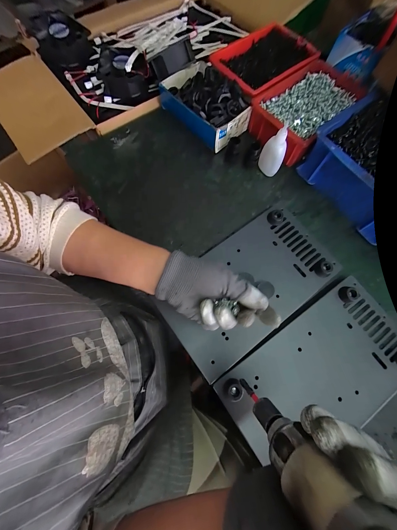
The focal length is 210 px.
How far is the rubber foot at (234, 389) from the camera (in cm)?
27.1
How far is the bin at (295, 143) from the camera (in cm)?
41.0
